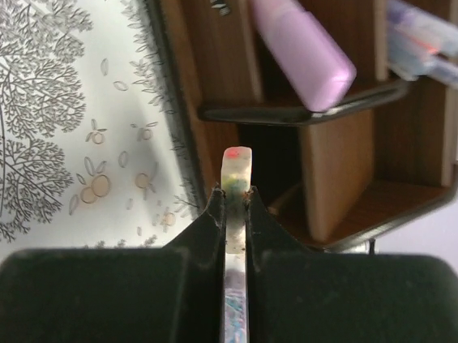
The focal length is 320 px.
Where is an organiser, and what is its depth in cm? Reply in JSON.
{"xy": [343, 174], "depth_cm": 18.1}
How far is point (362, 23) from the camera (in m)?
0.153
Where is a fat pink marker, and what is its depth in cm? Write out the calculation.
Position in the image: (316, 66)
Edges: (266, 44), (312, 14)
Size in the image = sqrt((312 - 266)^2 + (44 - 14)^2) = 55 px
Physical size ≈ 2.3 cm
Distance = focal length * physical size / size in the image = 320 * 2.3 / 55 = 13.4 cm
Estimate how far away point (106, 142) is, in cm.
16.3
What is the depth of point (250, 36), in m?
0.151
